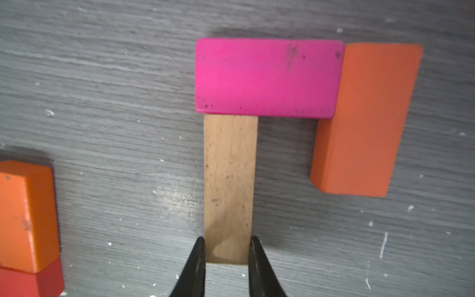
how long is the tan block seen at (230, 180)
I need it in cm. 7.0 centimetres
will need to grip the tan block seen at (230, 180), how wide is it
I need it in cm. 2.4 centimetres
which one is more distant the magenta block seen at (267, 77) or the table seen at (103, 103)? the table
